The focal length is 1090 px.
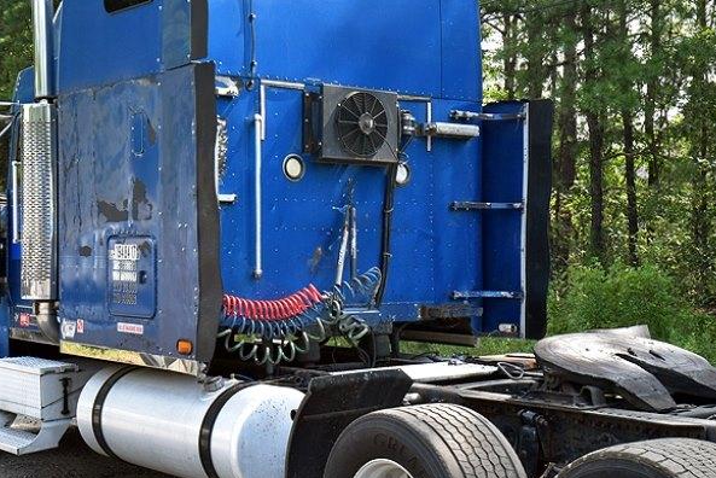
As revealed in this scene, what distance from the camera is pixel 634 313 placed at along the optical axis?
42.9 ft

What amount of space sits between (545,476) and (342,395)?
1.28 meters

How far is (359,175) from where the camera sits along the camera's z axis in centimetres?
637

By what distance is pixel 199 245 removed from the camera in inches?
221

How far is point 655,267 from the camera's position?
1404 centimetres

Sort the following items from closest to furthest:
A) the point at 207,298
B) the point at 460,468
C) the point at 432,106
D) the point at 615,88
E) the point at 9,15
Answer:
1. the point at 460,468
2. the point at 207,298
3. the point at 432,106
4. the point at 615,88
5. the point at 9,15

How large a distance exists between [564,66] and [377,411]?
43.6 feet

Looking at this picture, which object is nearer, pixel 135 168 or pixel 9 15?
pixel 135 168

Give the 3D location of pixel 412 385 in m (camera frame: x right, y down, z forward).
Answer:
(0.27, 0.74, 5.51)

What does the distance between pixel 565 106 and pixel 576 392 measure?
13.3 meters

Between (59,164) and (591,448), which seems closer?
(591,448)

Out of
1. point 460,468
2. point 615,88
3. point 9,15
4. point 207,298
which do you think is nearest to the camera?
point 460,468

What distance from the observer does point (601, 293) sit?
1321 cm

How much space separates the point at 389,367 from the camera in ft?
19.8

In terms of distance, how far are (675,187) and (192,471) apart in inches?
643

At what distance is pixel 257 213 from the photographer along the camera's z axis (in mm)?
5945

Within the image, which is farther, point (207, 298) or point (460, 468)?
point (207, 298)

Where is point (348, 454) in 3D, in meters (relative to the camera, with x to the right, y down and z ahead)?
(-0.04, 0.94, 4.74)

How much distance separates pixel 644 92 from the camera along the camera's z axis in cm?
1747

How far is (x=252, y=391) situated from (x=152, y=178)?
1.32m

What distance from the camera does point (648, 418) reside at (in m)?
4.18

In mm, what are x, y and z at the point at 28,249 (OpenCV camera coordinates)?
(-2175, 69, 7274)

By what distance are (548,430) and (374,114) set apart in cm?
234
